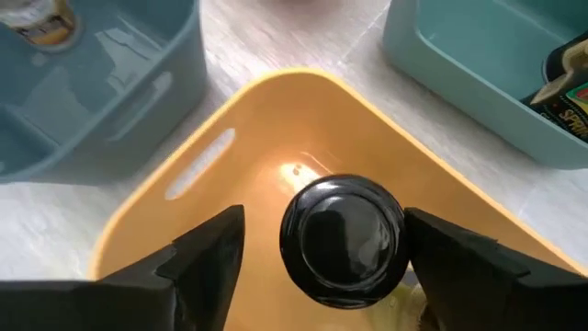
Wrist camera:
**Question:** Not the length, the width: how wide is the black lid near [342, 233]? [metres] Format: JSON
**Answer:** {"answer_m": 0.042}

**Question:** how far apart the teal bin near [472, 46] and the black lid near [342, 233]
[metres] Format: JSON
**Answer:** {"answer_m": 0.236}

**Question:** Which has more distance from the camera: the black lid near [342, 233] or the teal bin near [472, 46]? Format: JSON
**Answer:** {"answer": "teal bin"}

